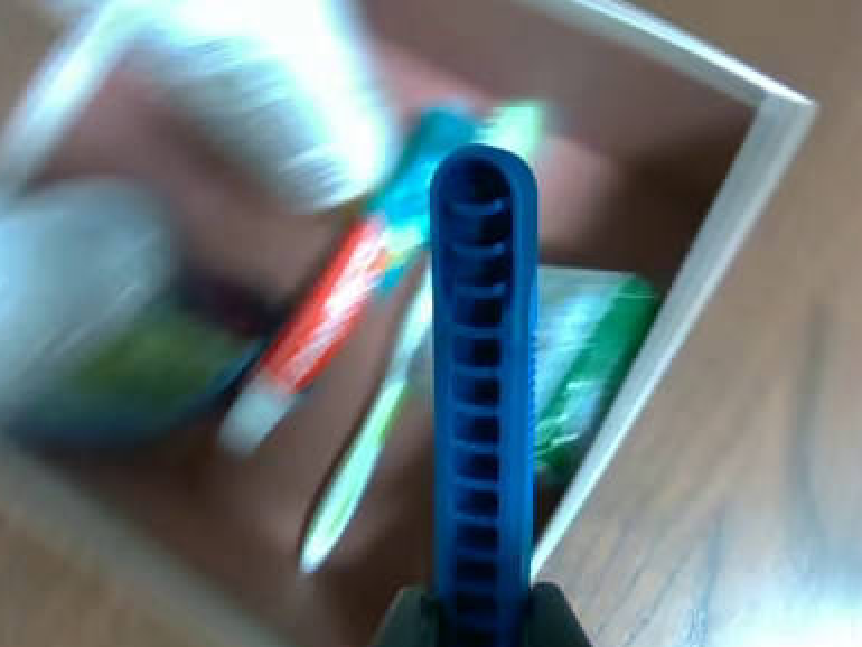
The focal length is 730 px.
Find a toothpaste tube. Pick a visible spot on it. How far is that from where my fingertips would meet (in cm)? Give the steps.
Where the fingertips would meet: pixel (454, 626), depth ≈ 9.5 cm
Toothpaste tube: pixel (383, 242), depth ≈ 27.1 cm
Ahead = object depth − fingertip depth = 27.1 − 9.5 = 17.6 cm
Right of the fingertips ≈ -2.8 cm
Down from the fingertips ≈ -8.0 cm
Distance = √(ahead² + right² + down²) = √(17.6² + (-2.8)² + (-8.0)²) = 19.5 cm
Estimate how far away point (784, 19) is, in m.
0.275
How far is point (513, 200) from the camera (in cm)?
7.5
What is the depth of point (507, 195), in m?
0.075
